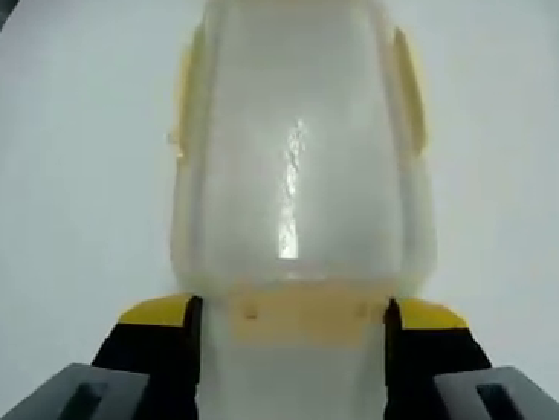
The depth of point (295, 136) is 13.9 centimeters.
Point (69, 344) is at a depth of 12.6 centimeters.
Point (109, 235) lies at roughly 13.8 centimeters from the camera.
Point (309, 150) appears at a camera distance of 13.7 centimeters.
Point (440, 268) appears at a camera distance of 13.2 centimeters.
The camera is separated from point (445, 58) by 15.6 centimeters.
